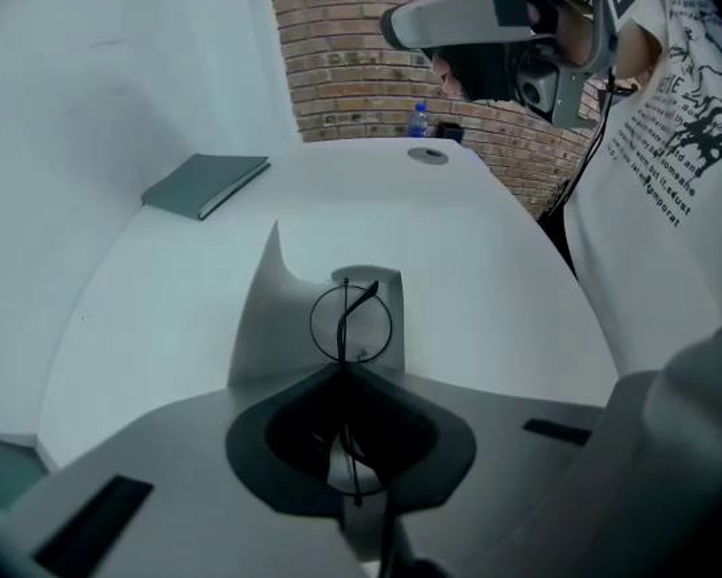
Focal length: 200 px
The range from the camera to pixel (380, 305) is 0.146 meters.
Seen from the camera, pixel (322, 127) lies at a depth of 0.730 meters.
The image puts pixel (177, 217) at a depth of 0.210 meters.
